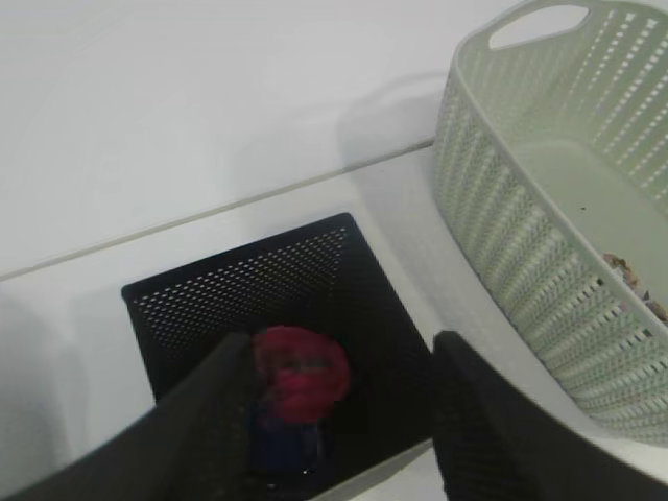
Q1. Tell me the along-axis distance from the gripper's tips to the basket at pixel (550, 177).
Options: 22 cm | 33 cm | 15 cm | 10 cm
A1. 22 cm

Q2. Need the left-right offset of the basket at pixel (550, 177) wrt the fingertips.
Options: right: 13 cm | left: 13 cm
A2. right: 13 cm

